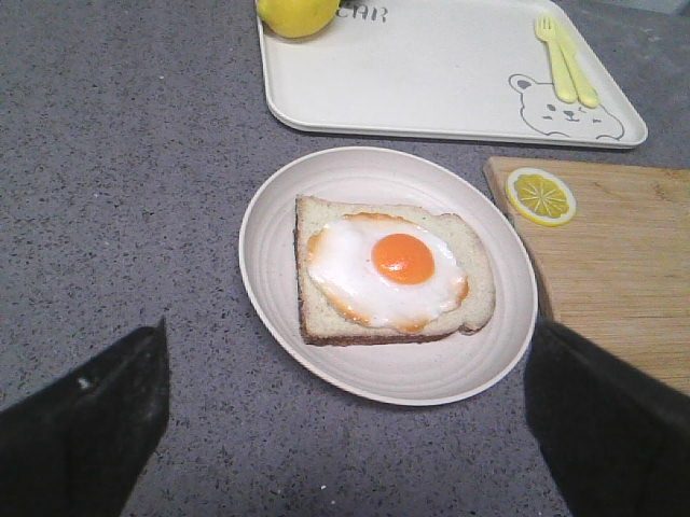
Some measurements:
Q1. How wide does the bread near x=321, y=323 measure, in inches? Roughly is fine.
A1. My estimate is 5 inches.

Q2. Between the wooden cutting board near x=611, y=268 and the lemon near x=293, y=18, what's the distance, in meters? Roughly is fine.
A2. 0.34 meters

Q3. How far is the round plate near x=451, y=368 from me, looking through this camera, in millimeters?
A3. Its depth is about 327 millimeters.

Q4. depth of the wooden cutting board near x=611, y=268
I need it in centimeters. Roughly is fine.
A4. It's about 40 centimeters away.

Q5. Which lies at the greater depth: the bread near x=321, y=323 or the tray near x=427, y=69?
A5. That's the tray.

